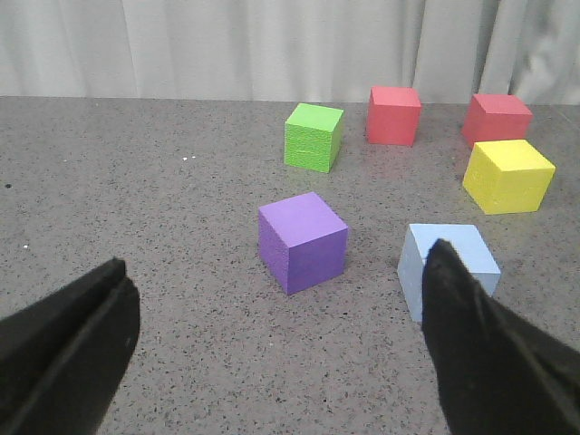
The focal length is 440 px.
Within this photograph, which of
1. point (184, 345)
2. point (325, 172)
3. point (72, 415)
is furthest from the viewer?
point (325, 172)

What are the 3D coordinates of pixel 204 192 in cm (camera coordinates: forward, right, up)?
(52.4, -10.2, 0.6)

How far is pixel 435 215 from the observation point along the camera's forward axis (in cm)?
49.9

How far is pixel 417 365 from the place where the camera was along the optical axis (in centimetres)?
34.8

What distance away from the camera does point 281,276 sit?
399mm

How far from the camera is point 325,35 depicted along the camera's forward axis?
0.675m

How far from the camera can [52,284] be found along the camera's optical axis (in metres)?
0.406

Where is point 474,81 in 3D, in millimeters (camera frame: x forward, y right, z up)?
(722, 296, 188)

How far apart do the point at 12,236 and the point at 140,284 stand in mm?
158

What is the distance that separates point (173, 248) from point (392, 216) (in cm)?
23.9

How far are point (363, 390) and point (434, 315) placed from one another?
25.9cm

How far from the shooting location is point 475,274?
34.8 cm

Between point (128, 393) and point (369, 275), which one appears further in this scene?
point (369, 275)

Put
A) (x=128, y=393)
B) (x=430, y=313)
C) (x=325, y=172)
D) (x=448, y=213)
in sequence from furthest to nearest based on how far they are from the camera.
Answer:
(x=325, y=172)
(x=448, y=213)
(x=128, y=393)
(x=430, y=313)

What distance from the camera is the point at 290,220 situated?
392 mm

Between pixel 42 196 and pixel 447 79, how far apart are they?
59.9cm

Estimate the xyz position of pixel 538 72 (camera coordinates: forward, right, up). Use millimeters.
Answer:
(715, 395, 198)

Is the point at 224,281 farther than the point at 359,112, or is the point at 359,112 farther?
the point at 359,112

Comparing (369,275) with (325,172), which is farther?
(325,172)

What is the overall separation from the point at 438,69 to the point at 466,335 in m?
0.682

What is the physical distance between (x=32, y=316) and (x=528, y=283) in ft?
1.451

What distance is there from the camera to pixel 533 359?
71mm

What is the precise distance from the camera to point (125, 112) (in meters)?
0.684
